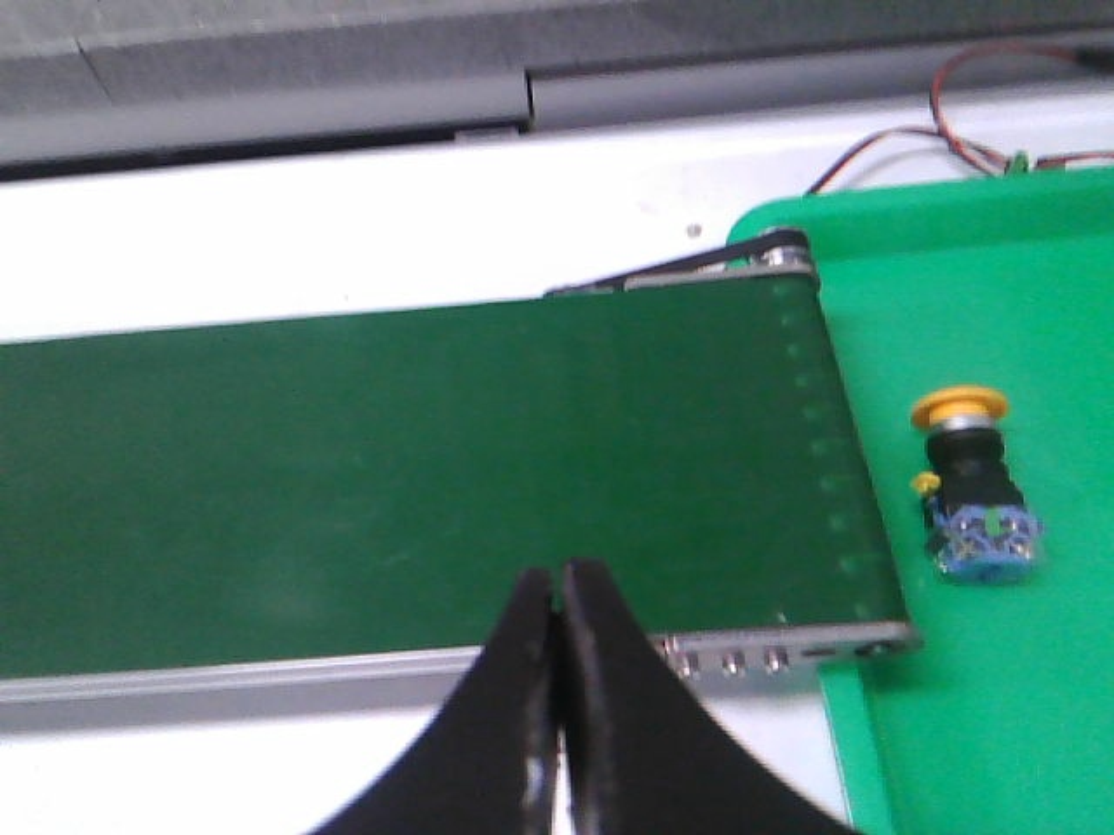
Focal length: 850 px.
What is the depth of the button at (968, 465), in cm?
30.2
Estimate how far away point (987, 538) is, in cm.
29.8
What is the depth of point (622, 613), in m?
0.097
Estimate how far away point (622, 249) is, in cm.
41.2
